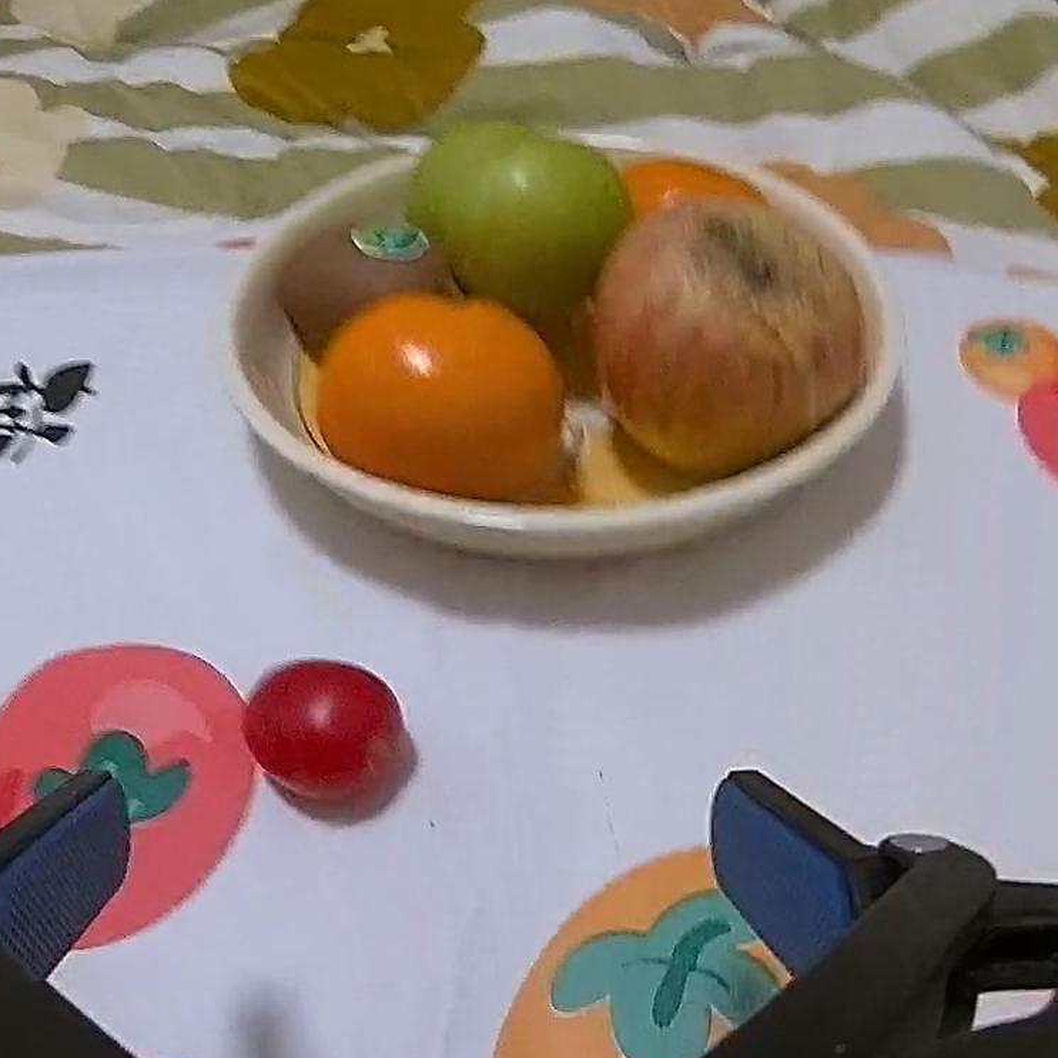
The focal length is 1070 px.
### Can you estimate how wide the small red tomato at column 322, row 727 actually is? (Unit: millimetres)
Approximately 35 mm.

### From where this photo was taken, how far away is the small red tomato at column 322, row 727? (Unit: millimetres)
It's 220 mm away.

